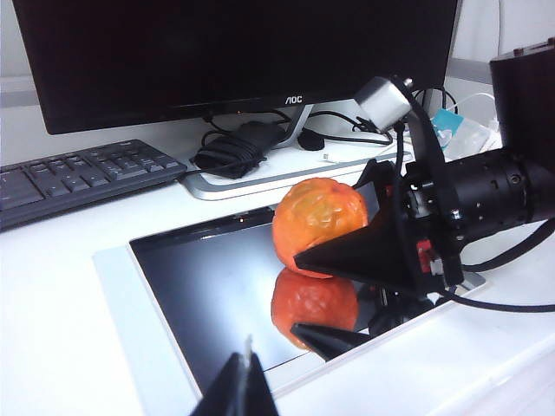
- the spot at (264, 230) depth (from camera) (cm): 37.9
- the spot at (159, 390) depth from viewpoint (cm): 22.2
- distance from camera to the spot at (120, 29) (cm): 37.0
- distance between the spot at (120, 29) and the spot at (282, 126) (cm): 28.4
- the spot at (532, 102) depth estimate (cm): 23.3
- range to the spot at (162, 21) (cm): 38.5
